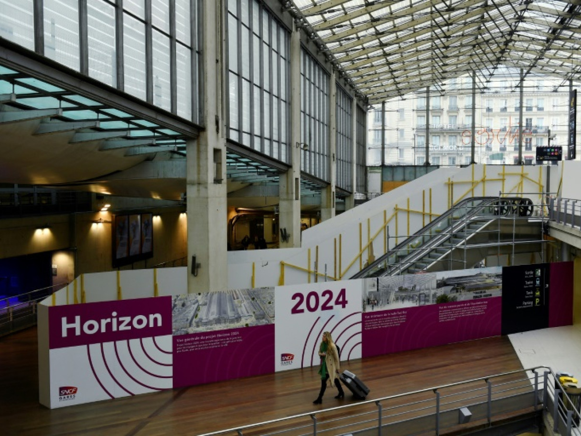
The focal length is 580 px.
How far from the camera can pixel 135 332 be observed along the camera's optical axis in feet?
37.5

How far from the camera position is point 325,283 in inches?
516

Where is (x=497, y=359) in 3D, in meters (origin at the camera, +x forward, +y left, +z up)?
(13.90, -4.96, -3.38)

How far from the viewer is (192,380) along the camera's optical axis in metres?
12.1

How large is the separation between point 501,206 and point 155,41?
40.8 ft

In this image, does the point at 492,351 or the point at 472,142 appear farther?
the point at 472,142

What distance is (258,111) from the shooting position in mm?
19533

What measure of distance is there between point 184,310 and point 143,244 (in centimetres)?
1480

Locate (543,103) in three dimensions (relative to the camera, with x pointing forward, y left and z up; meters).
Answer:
(41.90, -18.33, 8.31)

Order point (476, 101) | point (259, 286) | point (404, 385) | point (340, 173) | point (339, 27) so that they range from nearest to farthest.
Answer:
point (404, 385), point (259, 286), point (339, 27), point (340, 173), point (476, 101)

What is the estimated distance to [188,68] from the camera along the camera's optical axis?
14192mm

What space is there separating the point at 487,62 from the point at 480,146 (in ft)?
20.8

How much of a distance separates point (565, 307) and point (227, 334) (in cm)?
1070

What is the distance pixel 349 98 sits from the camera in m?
38.9

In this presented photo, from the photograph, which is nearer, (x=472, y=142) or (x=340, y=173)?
(x=340, y=173)

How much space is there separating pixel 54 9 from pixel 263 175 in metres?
16.5

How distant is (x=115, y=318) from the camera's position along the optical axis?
1120 centimetres

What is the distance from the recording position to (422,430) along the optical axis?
33.4ft

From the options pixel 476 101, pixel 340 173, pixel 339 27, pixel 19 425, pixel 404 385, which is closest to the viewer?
pixel 19 425

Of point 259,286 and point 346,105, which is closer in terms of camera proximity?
point 259,286

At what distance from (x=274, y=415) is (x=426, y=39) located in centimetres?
2503

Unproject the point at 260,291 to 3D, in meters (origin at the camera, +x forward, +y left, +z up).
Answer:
(12.60, 0.64, -1.59)

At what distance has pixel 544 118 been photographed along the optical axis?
41779mm
